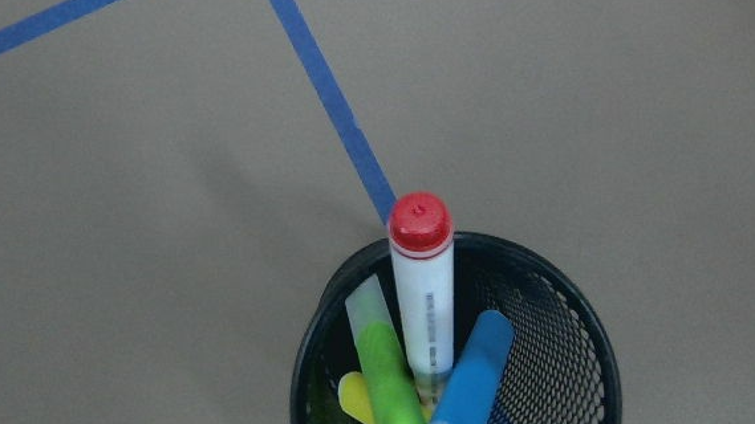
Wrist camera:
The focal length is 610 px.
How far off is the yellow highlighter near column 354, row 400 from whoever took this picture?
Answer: I'd estimate 21.7 centimetres.
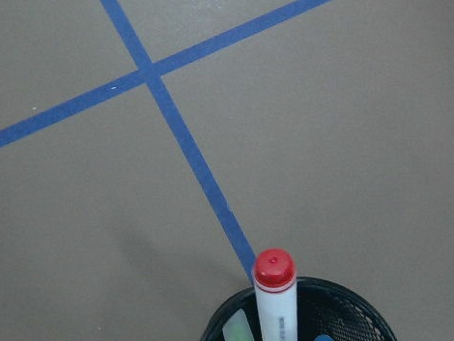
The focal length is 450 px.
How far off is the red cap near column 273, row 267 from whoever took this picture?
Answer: I'd estimate 15.4 centimetres.
